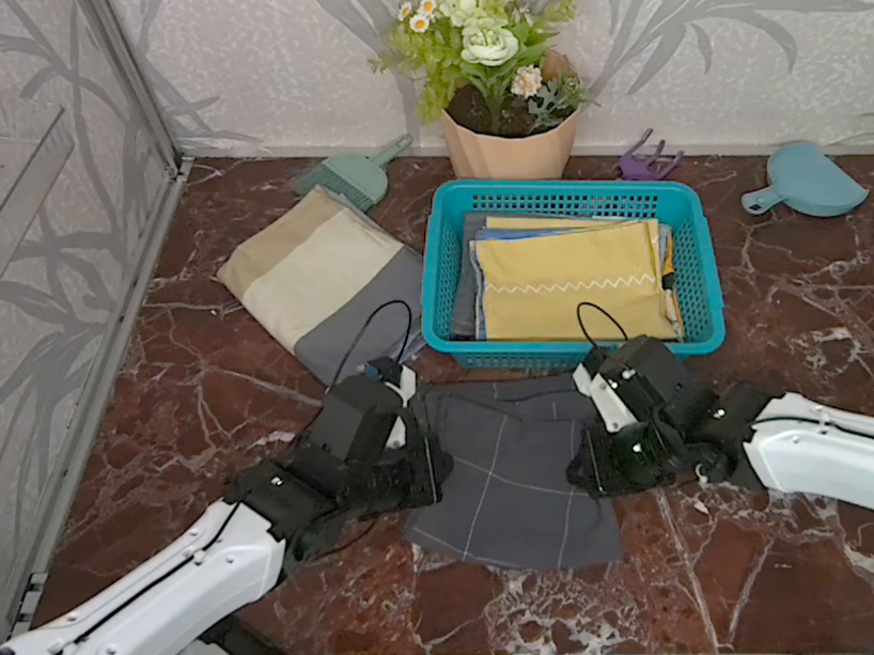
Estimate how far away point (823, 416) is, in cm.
58.2
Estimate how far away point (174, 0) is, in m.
1.066
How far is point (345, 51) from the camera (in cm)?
113.7
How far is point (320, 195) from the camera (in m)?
1.138
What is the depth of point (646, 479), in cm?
75.0
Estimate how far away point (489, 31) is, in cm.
91.5
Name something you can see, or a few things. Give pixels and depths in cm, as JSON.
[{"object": "blue dustpan", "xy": [801, 176], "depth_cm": 120.2}, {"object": "artificial flowering plant", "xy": [474, 47], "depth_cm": 91.4}]
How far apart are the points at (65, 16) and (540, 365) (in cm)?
75.1
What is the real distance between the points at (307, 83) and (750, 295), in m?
0.710
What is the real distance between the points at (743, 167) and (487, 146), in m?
0.437
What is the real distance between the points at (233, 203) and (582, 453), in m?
0.663
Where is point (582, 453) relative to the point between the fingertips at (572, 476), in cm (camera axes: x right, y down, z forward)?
0.8, -3.5, -3.6
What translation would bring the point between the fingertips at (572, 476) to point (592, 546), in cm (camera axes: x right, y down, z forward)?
1.7, 5.6, -5.0
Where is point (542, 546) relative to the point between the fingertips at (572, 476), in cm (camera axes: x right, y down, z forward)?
-3.4, 6.0, -4.1
